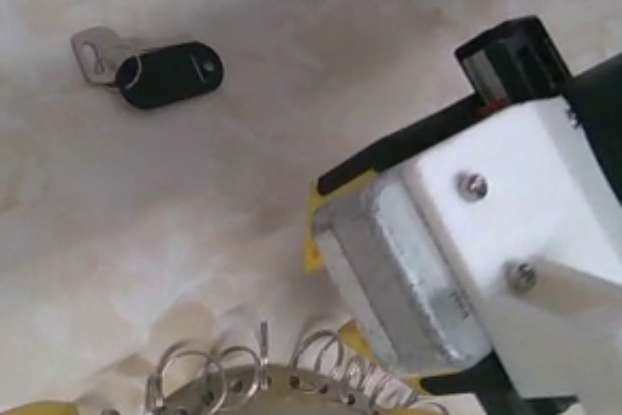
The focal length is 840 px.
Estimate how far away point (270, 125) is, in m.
0.347
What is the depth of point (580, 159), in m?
0.198
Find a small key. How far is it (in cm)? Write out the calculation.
Position in the image: (159, 78)
Endpoints: (161, 48), (175, 102)
Size in the image = √((175 − 161)² + (102 − 48)²) = 56 px
True size ≈ 2.2 cm
Distance from the camera = focal length × true size ÷ size in the image = 840 × 2.2 ÷ 56 = 33.0 cm
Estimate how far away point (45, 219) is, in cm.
29.1
